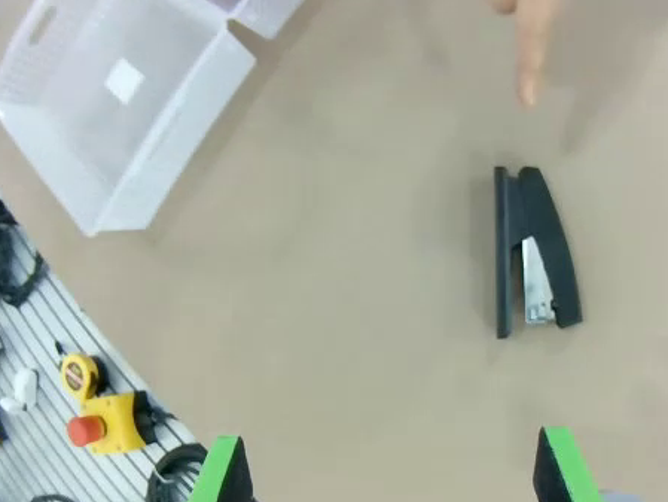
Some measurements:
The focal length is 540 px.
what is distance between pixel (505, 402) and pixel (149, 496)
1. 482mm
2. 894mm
1.
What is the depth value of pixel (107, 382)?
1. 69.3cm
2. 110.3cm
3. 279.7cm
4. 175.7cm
1.
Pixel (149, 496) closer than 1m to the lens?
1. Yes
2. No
1.
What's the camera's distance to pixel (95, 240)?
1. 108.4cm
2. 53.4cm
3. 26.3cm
2.
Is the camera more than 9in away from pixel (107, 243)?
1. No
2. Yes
2.
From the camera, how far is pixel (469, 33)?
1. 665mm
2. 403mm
2.
